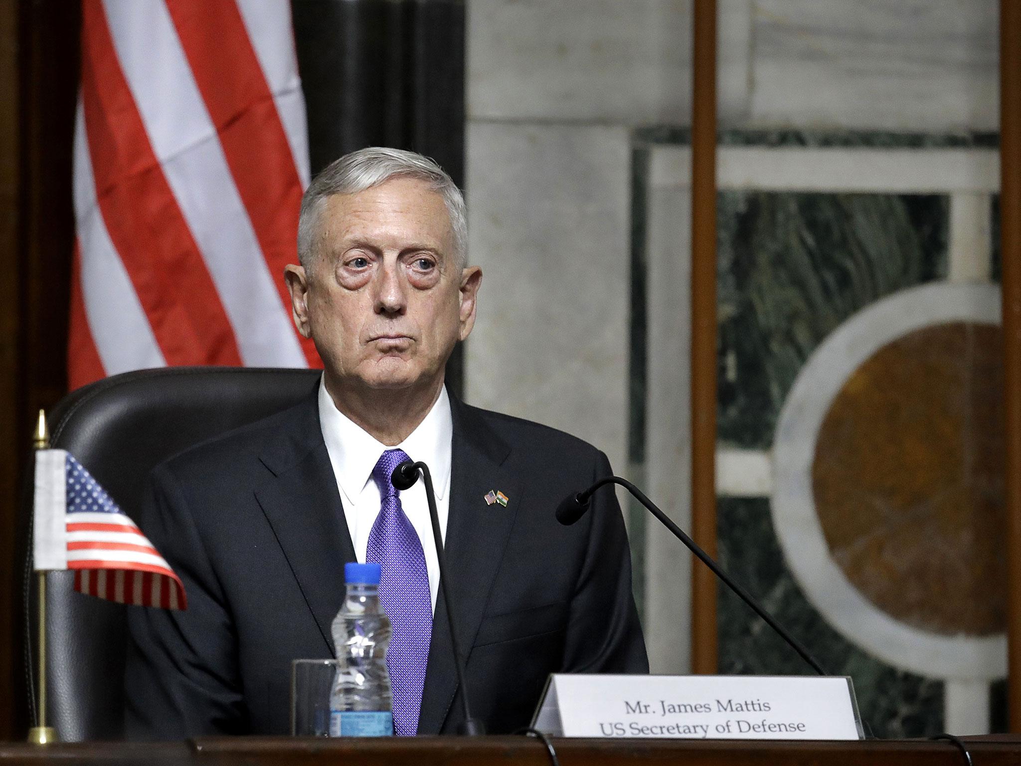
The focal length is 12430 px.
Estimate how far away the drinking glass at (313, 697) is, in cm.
1129.2
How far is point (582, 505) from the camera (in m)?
11.427
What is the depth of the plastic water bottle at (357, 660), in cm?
1134.9
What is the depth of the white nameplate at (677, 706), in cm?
1124.4
